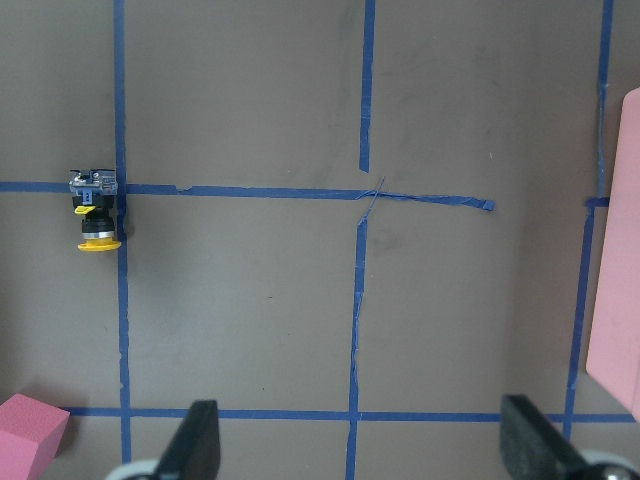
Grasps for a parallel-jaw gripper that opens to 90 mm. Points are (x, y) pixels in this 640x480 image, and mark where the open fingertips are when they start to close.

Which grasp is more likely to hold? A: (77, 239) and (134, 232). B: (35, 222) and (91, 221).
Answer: A

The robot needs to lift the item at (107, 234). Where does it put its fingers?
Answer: [[100, 163], [102, 253]]

